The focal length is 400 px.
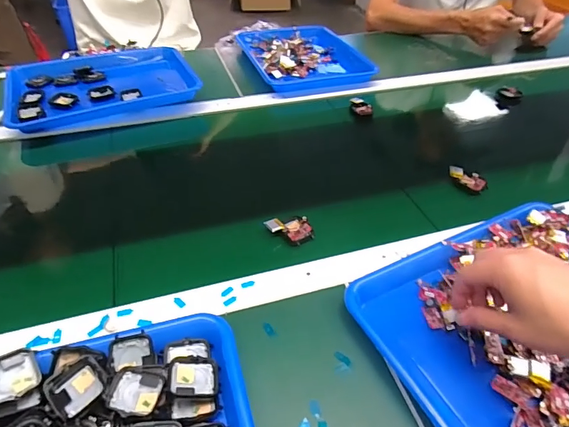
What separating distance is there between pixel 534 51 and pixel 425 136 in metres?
0.433

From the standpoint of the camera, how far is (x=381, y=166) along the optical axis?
4.860 feet

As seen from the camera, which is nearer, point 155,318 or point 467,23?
point 155,318

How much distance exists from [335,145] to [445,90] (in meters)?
0.394

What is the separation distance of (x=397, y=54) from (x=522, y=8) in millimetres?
428

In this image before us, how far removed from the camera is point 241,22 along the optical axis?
8.660ft

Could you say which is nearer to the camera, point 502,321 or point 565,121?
point 502,321

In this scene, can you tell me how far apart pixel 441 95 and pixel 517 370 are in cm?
112.8

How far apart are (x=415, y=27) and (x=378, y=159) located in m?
0.530

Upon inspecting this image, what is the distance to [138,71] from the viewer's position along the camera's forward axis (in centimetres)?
81.6

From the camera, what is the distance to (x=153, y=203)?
5.187ft

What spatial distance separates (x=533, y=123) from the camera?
1233 mm

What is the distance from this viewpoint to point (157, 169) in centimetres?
153.4

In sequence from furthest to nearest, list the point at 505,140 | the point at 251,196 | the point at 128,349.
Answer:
the point at 251,196, the point at 505,140, the point at 128,349

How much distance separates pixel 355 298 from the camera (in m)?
0.415

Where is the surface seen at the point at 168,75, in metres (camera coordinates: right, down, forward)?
(-0.238, -0.283, 0.821)

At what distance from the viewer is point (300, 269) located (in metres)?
0.473

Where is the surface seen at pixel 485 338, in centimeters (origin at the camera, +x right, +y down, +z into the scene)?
(19.4, 12.1, 38.7)

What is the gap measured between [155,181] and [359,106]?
102.4cm

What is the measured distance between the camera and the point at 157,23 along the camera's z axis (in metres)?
1.003

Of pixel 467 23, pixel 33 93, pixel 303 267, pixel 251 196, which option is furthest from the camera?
pixel 251 196

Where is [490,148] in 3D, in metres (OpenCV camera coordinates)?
(0.706, -0.224, 1.372)

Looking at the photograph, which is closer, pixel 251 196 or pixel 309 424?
pixel 309 424
